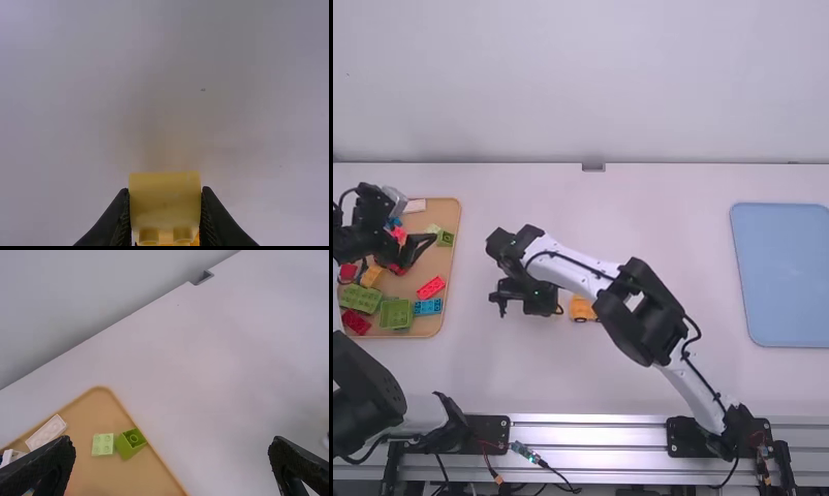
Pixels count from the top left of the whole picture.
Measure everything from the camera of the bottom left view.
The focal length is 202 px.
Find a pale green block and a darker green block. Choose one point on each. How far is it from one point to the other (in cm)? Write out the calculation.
Pale green block: at (103, 445), depth ≈ 31.3 cm
Darker green block: at (131, 443), depth ≈ 30.6 cm
Offset in the image plane ≈ 4.5 cm
Depth offset = 31.3 - 30.6 = 0.7 cm
Distance = sqrt(offset in the image plane^2 + depth offset^2) = sqrt(4.5^2 + 0.7^2) = 4.6 cm
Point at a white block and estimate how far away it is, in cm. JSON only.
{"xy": [47, 431], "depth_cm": 33.7}
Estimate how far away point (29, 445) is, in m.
0.329
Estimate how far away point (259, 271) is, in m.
0.519
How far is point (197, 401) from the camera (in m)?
0.358
